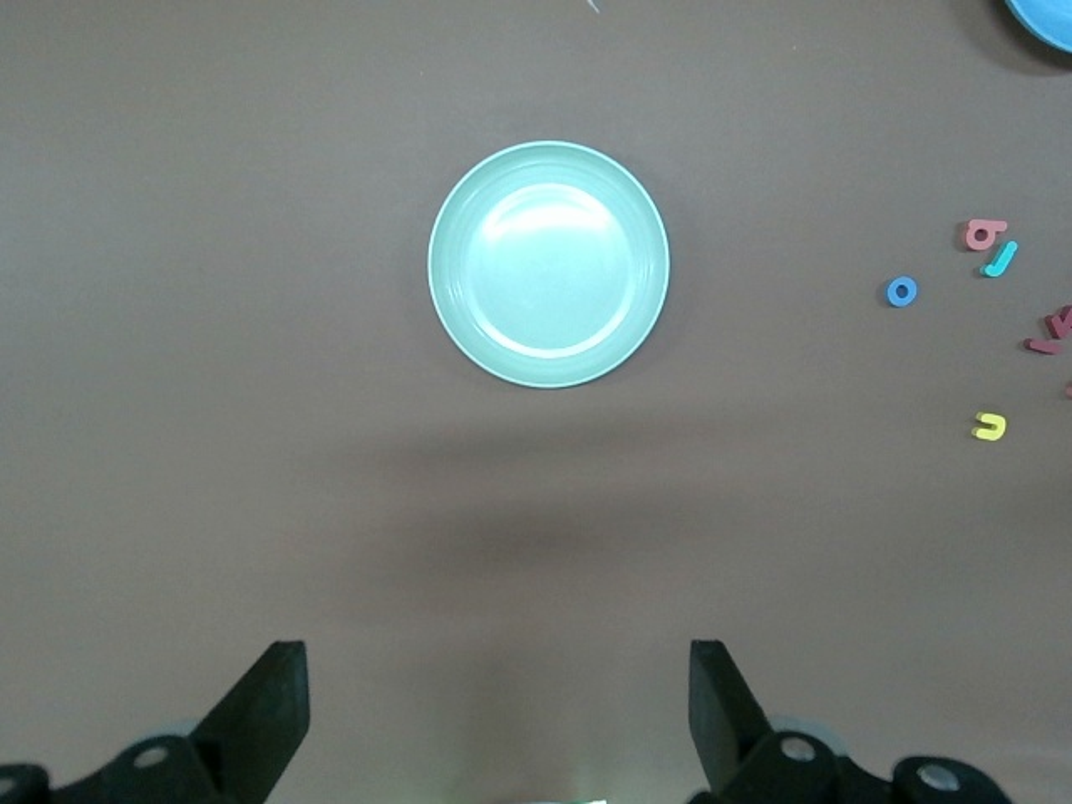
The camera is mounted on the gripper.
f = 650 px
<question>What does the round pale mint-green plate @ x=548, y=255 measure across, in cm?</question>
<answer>Probably around 19.8 cm.</answer>
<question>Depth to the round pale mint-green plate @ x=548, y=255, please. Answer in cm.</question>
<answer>The round pale mint-green plate @ x=548, y=255 sits about 55.0 cm away.</answer>
